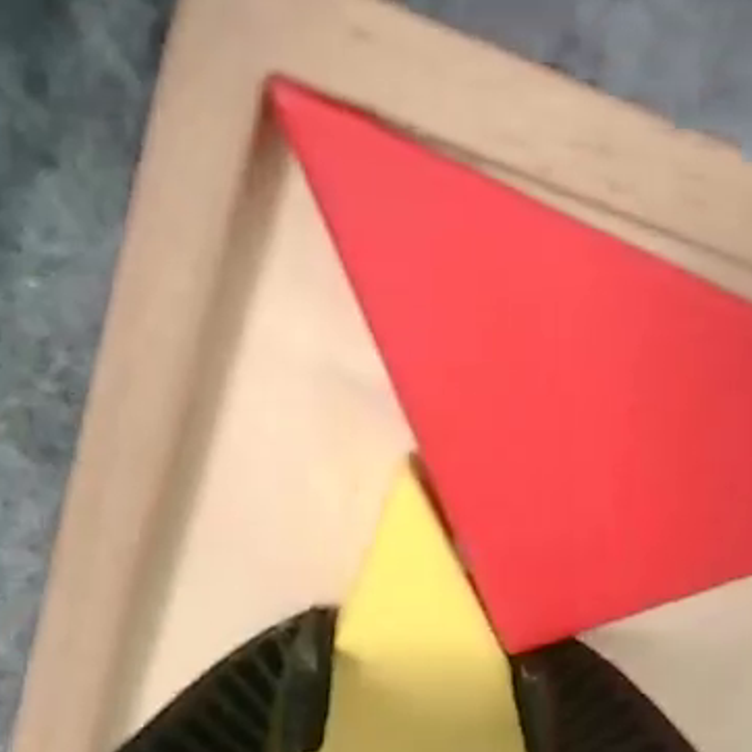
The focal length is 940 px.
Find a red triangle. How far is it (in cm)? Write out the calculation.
Location: (642, 441)
Endpoints: (496, 628), (669, 267)
Apparent span = sqrt((669 - 496)**2 + (628 - 267)**2) = 400 px
True span ~ 4.7 cm
Distance from the camera = focal length * true span / apparent span = 940 * 4.7 / 400 = 11.0 cm
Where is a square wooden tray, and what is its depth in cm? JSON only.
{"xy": [246, 437], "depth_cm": 11.3}
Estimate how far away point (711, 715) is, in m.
0.131
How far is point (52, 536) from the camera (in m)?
0.117
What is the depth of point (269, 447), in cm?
11.3
